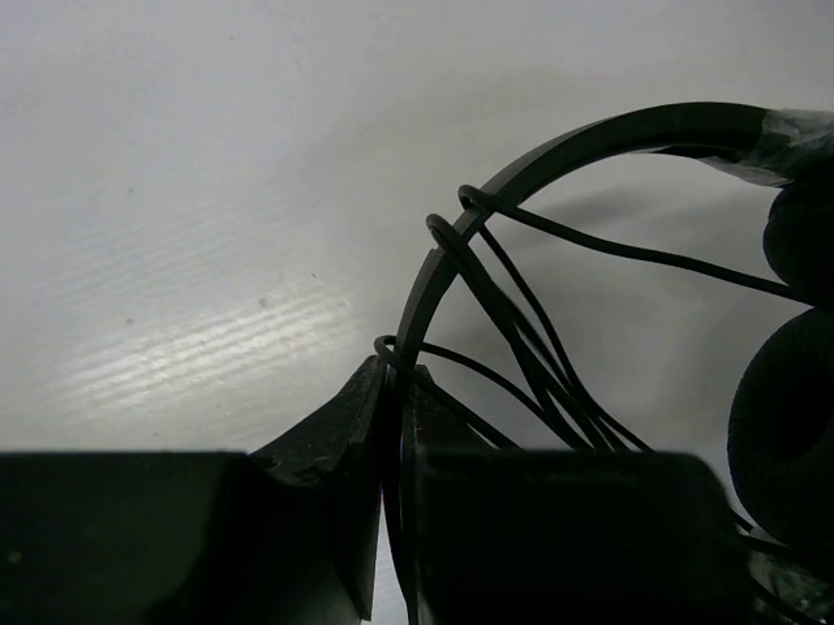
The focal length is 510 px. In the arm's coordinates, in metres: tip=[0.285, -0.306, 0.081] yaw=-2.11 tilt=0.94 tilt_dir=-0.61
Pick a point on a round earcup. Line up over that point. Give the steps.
Round earcup: at (798, 241)
Going straight down, the gripper lands at: (385, 365)
Offset right in the picture ≈ 0.100 m
Offset up in the picture ≈ 0.035 m
Picture right, in the arm's axes = (cos(yaw), sin(yaw)) = (cos(-2.11), sin(-2.11)) = (-0.513, -0.858)
Picture up, in the arm's axes = (-sin(yaw), cos(yaw)) = (0.858, -0.513)
Move = offset right * picture right + offset up * picture up = 0.100 * (-0.513, -0.858) + 0.035 * (0.858, -0.513) = (-0.021, -0.104) m
Target = tip + move = (0.285, -0.306) + (-0.021, -0.104) = (0.264, -0.410) m
Distance to move = sqrt((-0.021)^2 + (-0.104)^2) = 0.106 m
Lined up before the move (within 0.02 m)? 0.106 >= 0.02, so no
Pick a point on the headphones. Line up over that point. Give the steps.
Headphones: at (779, 442)
Going straight down, the gripper lands at: (385, 365)
Offset right in the picture ≈ 0.111 m
Offset up in the picture ≈ -0.018 m
Picture right, in the arm's axes = (cos(yaw), sin(yaw)) = (cos(-2.11), sin(-2.11)) = (-0.513, -0.858)
Picture up, in the arm's axes = (-sin(yaw), cos(yaw)) = (0.858, -0.513)
Move = offset right * picture right + offset up * picture up = 0.111 * (-0.513, -0.858) + (-0.018) * (0.858, -0.513) = (-0.072, -0.086) m
Target = tip + move = (0.285, -0.306) + (-0.072, -0.086) = (0.213, -0.392) m
Distance to move = sqrt((-0.072)^2 + (-0.086)^2) = 0.112 m
Lined up before the move (within 0.02 m)? 0.112 >= 0.02, so no
